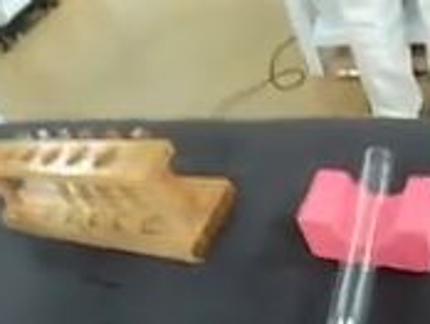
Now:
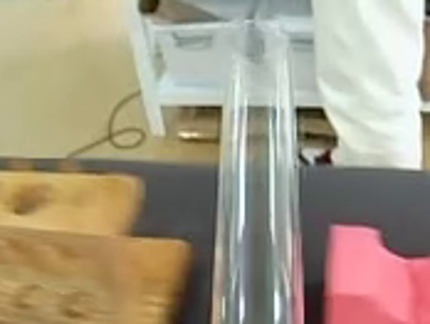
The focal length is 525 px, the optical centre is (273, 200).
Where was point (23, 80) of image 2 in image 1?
[190, 29]
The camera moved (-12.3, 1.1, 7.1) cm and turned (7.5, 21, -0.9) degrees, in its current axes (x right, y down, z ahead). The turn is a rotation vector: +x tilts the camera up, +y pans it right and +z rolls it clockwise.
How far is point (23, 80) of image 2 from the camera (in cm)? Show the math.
Same point in image 1: (190, 29)
Lens distortion: too large to triangulate
Depth by eye ≈ 217.5 cm
